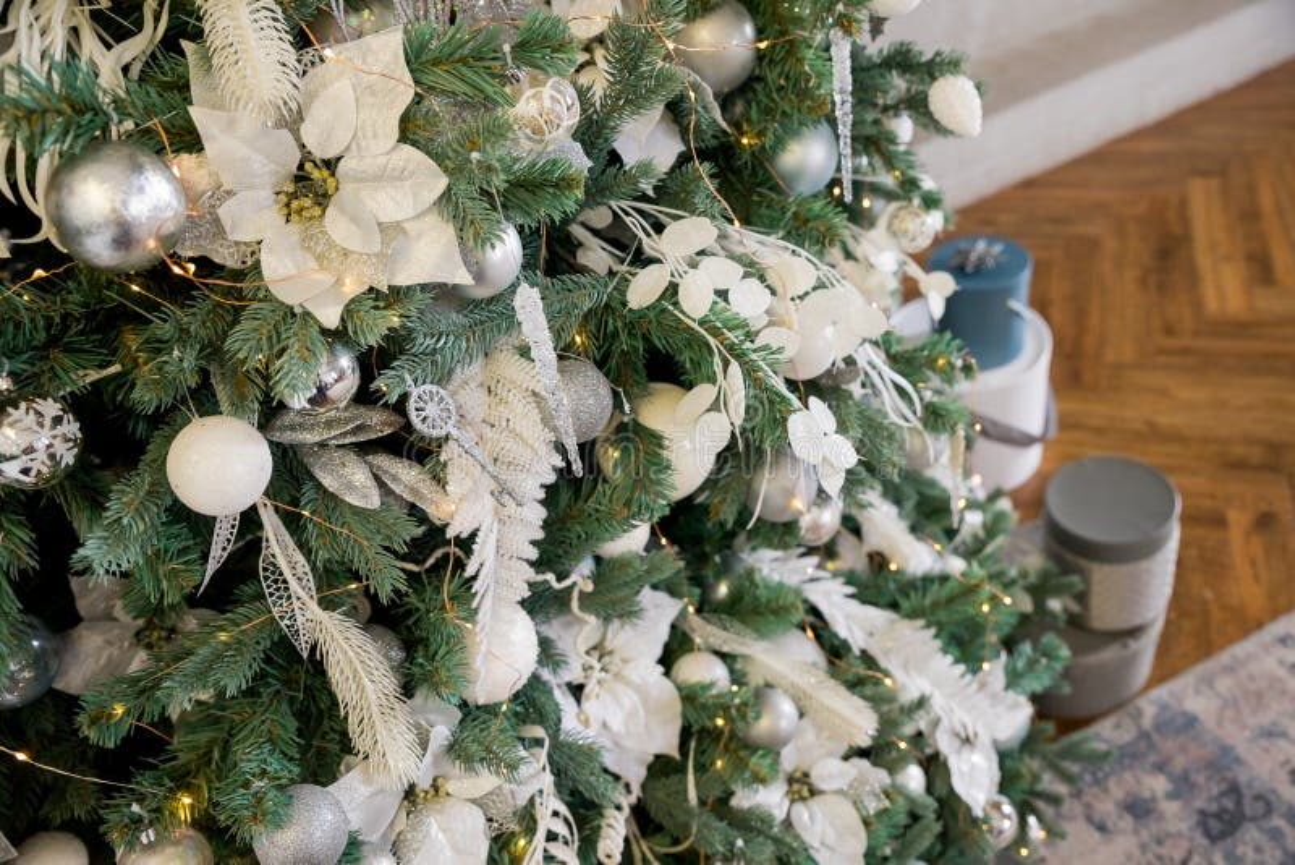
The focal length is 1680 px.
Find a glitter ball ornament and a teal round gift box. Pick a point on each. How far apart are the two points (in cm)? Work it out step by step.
Glitter ball ornament: pixel (115, 206), depth ≈ 114.6 cm
Teal round gift box: pixel (986, 295), depth ≈ 237.9 cm
Difference across the image ≈ 84.5 cm
Depth difference = 237.9 - 114.6 = 123.3 cm
Total distance = √(difference across the image² + depth difference²) = √(84.5² + 123.3²) = 149.5 cm
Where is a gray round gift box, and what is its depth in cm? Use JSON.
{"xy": [1116, 538], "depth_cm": 209.2}
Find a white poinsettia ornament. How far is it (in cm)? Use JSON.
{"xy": [326, 198], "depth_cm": 121.8}
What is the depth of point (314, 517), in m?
1.332
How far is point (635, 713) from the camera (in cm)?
158.1
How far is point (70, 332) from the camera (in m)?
1.297
